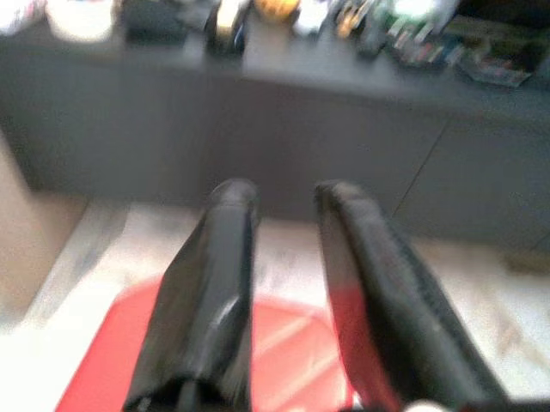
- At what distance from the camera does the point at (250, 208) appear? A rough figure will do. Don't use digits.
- Seventy-eight millimetres
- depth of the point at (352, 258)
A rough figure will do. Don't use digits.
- Sixty-five millimetres
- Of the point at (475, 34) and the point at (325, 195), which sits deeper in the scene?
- The point at (475, 34)
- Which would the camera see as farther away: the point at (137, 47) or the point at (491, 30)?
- The point at (491, 30)
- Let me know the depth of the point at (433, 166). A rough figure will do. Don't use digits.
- Six hundred forty-five millimetres
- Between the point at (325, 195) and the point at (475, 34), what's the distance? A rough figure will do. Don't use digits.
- Eight hundred ninety-eight millimetres
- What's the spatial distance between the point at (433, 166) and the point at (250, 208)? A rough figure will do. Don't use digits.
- Six hundred forty-six millimetres
